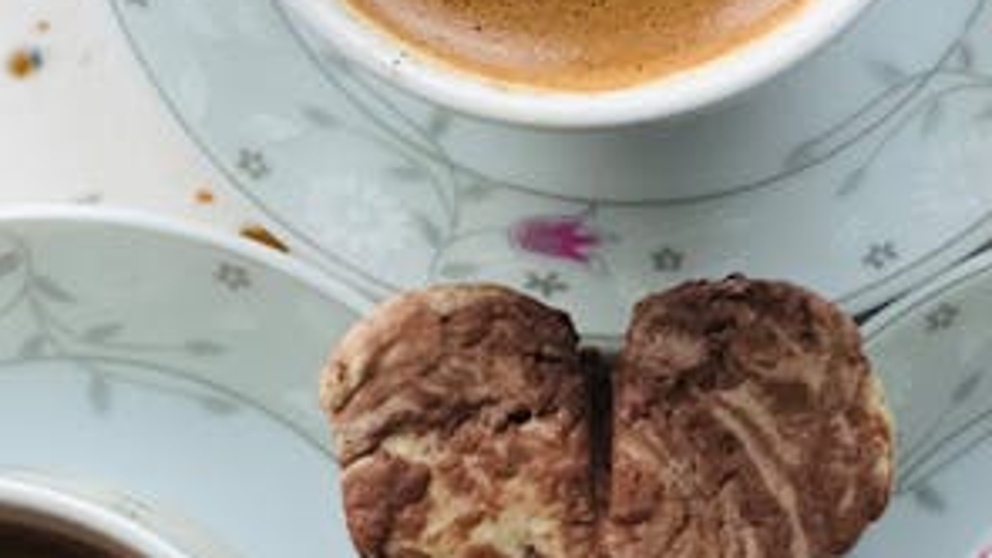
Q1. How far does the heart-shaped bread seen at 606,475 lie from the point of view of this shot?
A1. 16.6 inches

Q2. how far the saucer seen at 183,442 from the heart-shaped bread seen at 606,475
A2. 1.7 inches

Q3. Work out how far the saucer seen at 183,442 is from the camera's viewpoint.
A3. 17.2 inches

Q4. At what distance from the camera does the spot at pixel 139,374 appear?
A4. 17.2 inches

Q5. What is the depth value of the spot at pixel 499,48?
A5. 16.7 inches

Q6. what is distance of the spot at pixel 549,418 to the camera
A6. 16.5 inches

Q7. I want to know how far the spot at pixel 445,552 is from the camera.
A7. 16.4 inches

